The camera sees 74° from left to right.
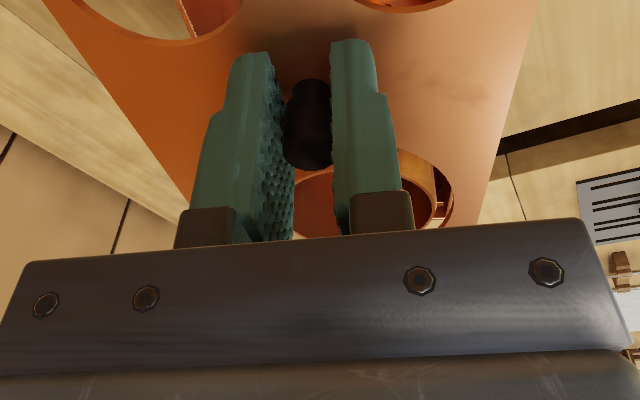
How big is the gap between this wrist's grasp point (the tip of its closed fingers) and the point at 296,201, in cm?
16.4

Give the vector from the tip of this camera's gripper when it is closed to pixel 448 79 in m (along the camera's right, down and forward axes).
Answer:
(0.041, -0.006, -0.001)

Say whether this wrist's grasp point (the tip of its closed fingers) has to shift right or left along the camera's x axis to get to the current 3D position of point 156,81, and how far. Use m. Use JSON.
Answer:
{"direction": "left", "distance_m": 0.046}

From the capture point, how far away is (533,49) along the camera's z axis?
328 millimetres

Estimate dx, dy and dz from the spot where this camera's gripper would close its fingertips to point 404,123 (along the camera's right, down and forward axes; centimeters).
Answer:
(3.1, 0.5, 1.3)

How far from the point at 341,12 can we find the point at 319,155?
0.121 ft

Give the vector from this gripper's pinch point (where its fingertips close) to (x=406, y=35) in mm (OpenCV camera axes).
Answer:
(26, -14, -14)

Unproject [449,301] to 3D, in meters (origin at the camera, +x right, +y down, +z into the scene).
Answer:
(0.018, 0.014, 0.061)

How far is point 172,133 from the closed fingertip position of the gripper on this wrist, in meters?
0.051

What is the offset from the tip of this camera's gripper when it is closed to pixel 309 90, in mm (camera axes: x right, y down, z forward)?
(0, -1, -7)

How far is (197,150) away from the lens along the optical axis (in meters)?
0.152

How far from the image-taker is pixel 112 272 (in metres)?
0.072

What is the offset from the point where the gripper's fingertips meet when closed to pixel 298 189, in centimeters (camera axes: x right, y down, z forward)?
(-1.2, 2.3, 16.6)

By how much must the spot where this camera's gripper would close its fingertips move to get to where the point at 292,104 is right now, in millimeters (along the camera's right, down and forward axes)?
(-5, 3, -8)

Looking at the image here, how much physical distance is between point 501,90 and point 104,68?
4.63 inches

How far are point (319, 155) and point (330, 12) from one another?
0.120ft

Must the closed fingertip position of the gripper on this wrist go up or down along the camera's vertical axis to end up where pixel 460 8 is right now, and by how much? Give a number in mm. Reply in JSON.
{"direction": "up", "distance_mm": 18}

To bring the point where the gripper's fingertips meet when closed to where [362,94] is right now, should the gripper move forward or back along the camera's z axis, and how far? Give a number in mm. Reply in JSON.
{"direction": "back", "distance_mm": 31}

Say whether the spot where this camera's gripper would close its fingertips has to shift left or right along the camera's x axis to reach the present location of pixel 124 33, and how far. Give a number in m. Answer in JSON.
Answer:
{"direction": "left", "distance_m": 0.050}

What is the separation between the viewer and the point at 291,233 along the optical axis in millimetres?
119
